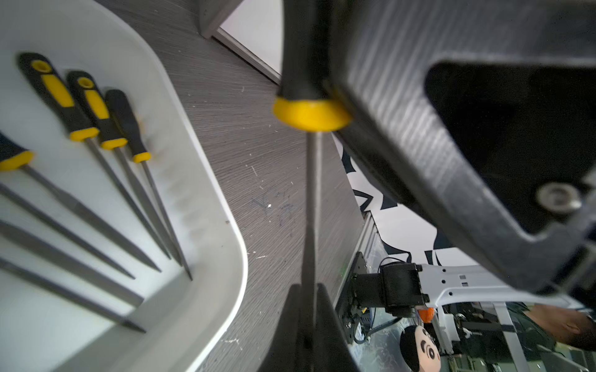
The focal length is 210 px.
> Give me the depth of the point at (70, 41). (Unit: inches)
6.0 in
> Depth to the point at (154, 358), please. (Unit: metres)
0.148 m
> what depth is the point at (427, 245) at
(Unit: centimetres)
72.0 cm
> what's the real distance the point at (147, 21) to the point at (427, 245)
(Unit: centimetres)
86.7 cm
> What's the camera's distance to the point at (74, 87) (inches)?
6.3 in
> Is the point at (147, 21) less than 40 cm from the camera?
yes
